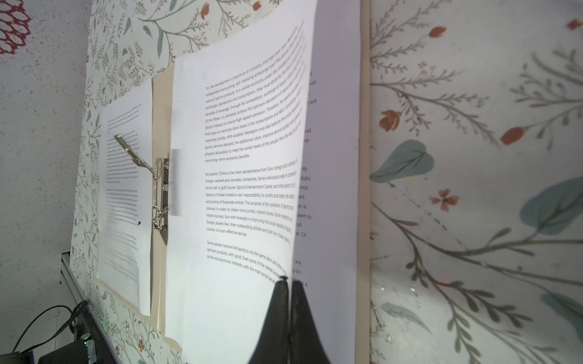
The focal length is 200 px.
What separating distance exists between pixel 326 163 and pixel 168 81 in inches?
9.16

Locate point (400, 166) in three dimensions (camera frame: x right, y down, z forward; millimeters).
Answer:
(63, -5, 116)

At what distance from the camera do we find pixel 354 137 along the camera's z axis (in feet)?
0.411

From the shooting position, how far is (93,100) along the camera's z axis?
0.428m

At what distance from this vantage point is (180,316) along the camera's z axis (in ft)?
0.734

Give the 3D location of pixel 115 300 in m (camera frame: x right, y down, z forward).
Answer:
(-0.290, 0.192, 0.337)

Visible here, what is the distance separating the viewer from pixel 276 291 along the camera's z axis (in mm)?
83

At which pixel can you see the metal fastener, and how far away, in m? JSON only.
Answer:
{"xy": [159, 192], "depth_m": 0.244}

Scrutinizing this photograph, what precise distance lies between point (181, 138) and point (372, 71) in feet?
0.663

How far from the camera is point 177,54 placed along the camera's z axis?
25.0cm

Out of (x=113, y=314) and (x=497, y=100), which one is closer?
(x=497, y=100)

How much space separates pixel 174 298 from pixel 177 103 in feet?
0.689

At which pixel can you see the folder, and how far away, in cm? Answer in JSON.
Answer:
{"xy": [162, 94], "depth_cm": 25.8}

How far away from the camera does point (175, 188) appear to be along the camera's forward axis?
0.231 m

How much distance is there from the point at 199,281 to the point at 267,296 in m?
0.088

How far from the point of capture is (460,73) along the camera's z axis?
10.3 cm

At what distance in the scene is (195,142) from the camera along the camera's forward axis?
21.5 cm

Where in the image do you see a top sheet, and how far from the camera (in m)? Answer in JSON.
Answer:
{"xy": [240, 158], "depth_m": 0.179}

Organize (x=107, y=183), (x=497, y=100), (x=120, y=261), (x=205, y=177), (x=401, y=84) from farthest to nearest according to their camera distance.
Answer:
(x=107, y=183), (x=120, y=261), (x=205, y=177), (x=401, y=84), (x=497, y=100)

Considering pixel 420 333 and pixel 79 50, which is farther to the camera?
pixel 79 50
